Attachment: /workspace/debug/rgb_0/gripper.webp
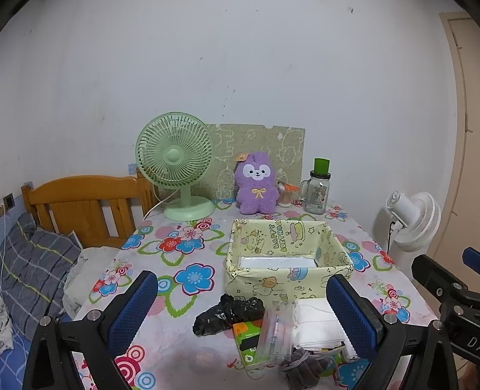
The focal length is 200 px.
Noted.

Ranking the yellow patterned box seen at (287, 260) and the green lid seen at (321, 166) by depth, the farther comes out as the green lid.
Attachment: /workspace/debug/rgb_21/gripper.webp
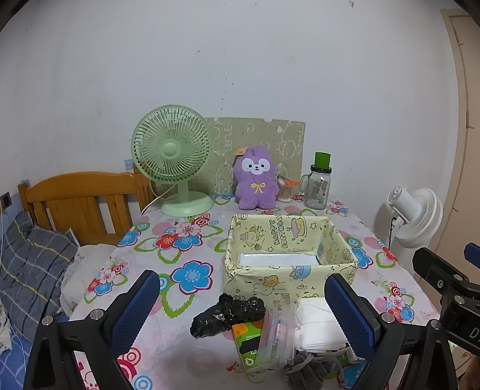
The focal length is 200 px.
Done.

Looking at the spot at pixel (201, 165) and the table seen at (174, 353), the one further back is the spot at pixel (201, 165).
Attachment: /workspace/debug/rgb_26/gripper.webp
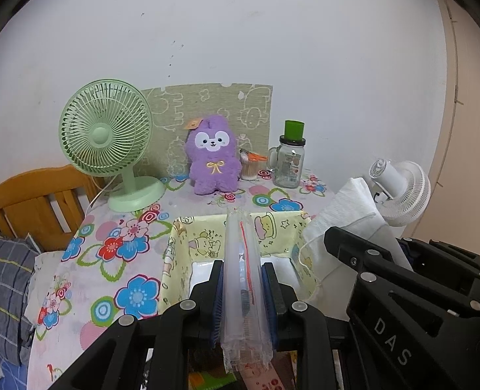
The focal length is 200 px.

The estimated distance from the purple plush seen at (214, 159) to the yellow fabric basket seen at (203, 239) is 10.7 inches.
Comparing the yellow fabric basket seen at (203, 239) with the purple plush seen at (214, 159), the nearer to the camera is the yellow fabric basket.
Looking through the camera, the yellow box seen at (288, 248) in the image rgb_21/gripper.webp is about 15.9 inches away.
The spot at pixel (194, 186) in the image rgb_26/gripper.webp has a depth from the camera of 22.7 inches.
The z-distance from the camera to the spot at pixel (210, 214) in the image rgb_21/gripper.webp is 24.1 inches.
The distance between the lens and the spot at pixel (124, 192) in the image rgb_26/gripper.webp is 19.6 inches.
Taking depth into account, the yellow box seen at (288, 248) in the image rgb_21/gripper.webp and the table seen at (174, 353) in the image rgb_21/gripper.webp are 11.7 inches apart.
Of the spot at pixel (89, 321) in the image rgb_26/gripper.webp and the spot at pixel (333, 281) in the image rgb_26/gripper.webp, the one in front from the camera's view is the spot at pixel (333, 281) in the image rgb_26/gripper.webp.
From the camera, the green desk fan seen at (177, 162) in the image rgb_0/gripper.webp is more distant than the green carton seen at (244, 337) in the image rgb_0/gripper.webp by 11.1 inches.
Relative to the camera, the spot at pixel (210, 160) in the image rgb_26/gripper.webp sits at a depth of 20.2 inches.
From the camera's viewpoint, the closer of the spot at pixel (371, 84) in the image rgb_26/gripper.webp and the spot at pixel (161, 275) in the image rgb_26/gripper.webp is the spot at pixel (161, 275) in the image rgb_26/gripper.webp.
